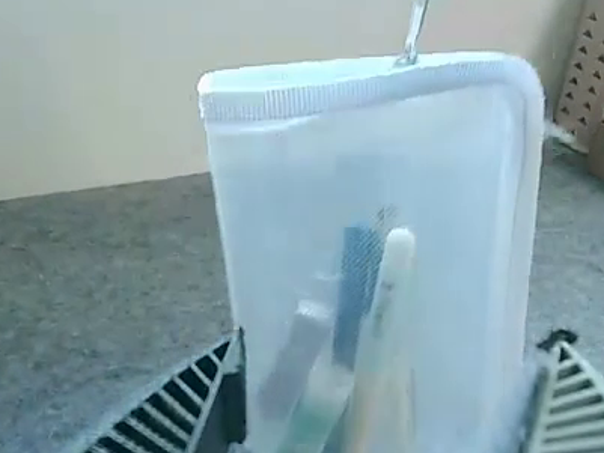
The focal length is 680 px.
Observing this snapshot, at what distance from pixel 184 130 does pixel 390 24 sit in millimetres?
207

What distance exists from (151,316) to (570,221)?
0.375 meters

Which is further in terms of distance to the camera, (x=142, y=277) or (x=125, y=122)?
(x=125, y=122)

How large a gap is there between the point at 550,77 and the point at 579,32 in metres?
0.054

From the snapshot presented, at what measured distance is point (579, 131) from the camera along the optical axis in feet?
2.332

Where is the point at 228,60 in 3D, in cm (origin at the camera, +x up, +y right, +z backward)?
(14.0, -6.3, -57.8)

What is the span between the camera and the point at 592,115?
69.1 centimetres

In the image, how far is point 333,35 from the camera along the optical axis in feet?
1.984

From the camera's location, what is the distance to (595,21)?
2.184ft

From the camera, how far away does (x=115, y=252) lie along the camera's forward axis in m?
0.505

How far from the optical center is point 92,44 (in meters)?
0.526

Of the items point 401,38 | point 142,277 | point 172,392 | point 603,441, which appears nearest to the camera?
point 603,441

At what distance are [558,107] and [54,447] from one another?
0.604m

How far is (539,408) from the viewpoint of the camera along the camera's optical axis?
0.102 m

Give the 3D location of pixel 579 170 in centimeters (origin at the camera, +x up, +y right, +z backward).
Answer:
(5.5, 27.4, -69.6)

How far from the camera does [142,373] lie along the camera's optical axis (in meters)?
0.404

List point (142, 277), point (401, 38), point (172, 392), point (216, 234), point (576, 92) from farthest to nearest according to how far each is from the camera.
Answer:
point (576, 92)
point (401, 38)
point (216, 234)
point (142, 277)
point (172, 392)

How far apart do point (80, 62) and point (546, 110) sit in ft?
1.595

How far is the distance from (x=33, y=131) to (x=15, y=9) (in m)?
0.096

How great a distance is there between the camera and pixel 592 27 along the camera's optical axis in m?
0.670

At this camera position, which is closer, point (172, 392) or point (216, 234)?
point (172, 392)

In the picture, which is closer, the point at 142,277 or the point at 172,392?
the point at 172,392

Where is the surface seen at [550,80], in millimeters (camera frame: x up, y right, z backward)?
(151, 256, -729)
